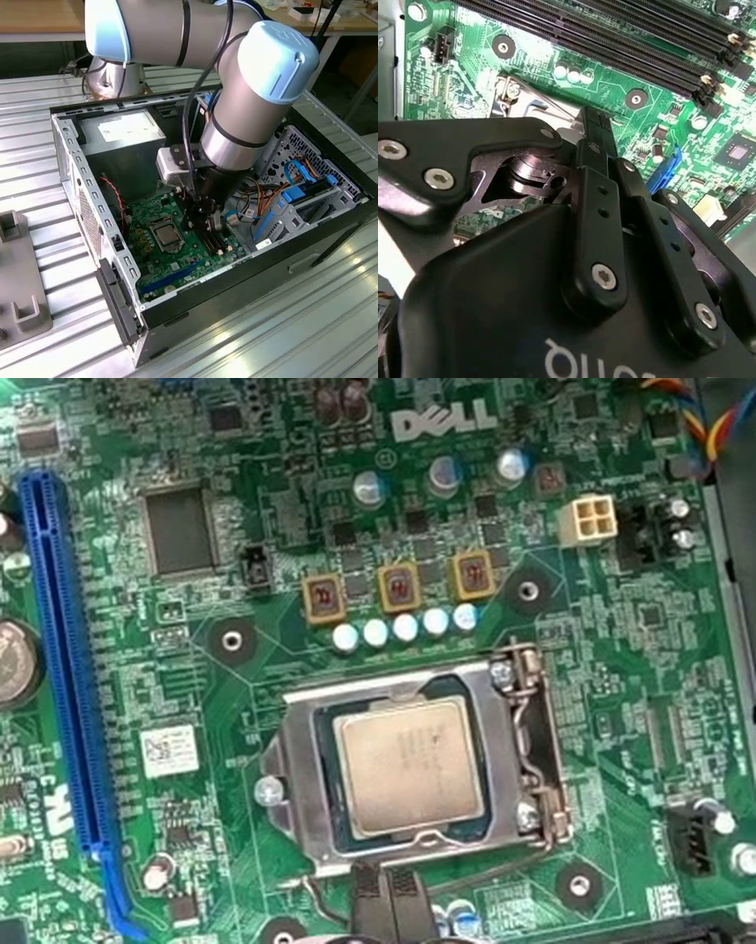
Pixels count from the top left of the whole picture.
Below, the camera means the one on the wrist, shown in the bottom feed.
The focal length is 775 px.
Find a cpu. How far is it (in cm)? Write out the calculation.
Location: (404, 767)
Opposite edges: (341, 776), (473, 753)
Apparent span = sqrt((473 - 341)^2 + (776 - 753)^2) = 134 px
Real span ≈ 3.3 cm
Depth = focal length * real span / apparent span = 775 * 3.3 / 134 = 19.1 cm
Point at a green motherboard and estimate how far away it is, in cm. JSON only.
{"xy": [221, 429], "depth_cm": 19.5}
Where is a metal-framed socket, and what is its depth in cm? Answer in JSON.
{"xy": [293, 792], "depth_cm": 19.2}
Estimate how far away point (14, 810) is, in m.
0.191
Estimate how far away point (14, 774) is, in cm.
19.1
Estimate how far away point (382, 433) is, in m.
0.198
